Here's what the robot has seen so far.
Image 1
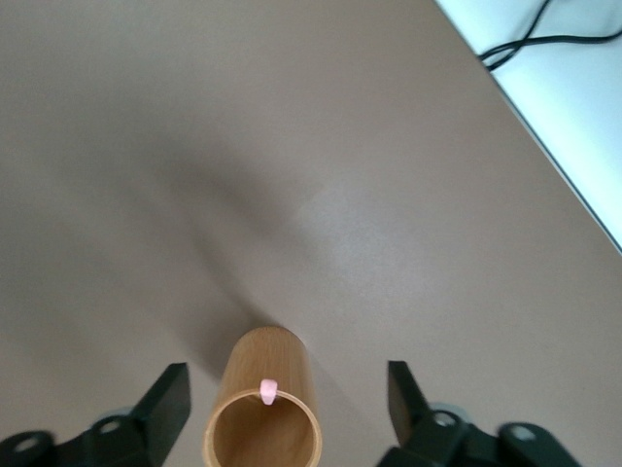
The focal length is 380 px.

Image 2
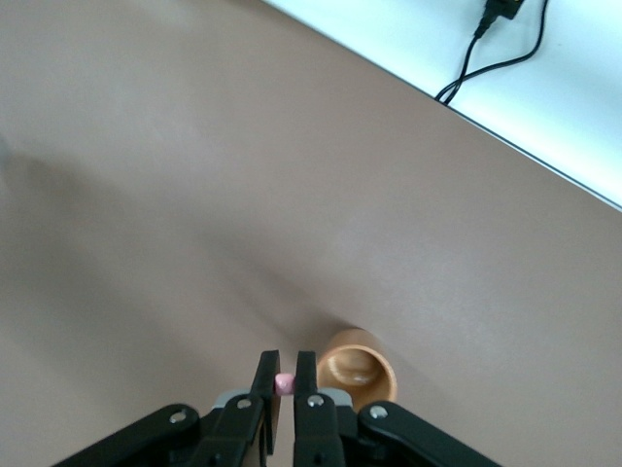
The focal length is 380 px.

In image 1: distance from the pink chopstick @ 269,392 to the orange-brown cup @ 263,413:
105 mm
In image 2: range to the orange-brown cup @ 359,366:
461 mm
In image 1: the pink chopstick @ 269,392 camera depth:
253 mm
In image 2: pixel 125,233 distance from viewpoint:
549 mm
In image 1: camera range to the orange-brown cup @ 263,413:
341 mm
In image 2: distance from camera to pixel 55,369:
541 mm
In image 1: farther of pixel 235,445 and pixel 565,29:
pixel 565,29
